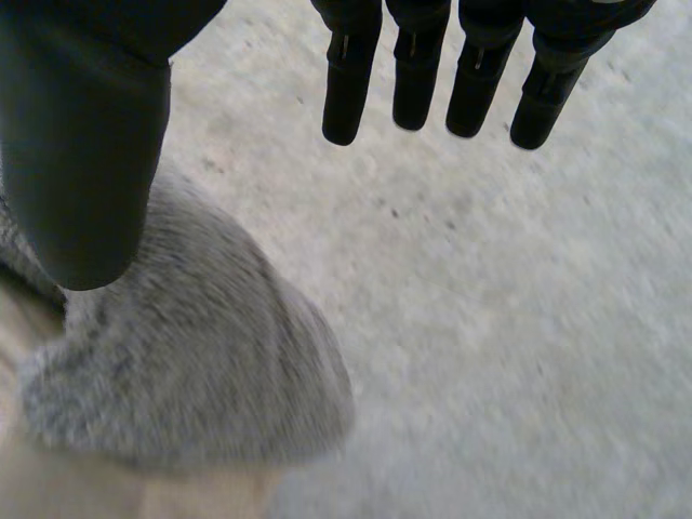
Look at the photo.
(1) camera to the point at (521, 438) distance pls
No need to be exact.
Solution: Estimated at 57 centimetres.
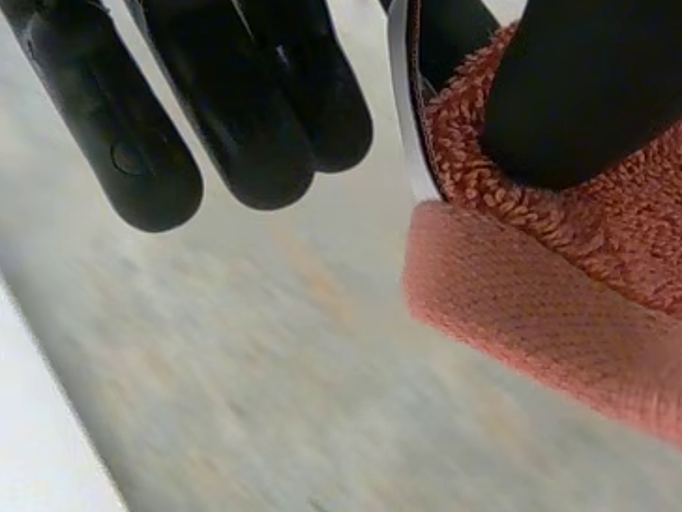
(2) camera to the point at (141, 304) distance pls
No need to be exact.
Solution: Estimated at 61 centimetres.
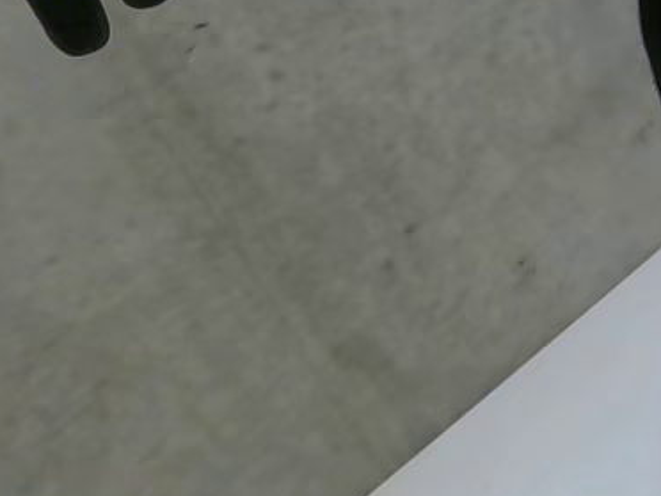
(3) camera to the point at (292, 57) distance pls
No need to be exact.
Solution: Estimated at 64 centimetres.
